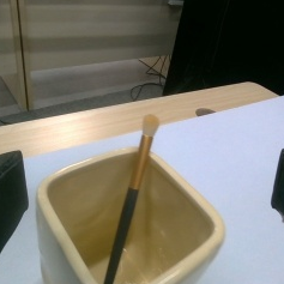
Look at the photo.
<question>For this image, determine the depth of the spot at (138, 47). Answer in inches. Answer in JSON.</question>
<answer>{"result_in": 66.5}</answer>
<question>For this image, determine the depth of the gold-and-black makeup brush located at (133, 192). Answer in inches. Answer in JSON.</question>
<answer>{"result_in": 6.6}</answer>
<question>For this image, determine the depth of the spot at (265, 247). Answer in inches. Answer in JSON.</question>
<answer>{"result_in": 10.5}</answer>
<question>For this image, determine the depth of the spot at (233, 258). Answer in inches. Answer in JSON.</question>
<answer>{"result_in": 9.9}</answer>
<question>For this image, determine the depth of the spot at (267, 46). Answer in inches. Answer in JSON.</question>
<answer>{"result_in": 46.2}</answer>
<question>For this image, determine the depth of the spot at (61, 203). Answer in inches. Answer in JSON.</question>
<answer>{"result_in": 6.1}</answer>
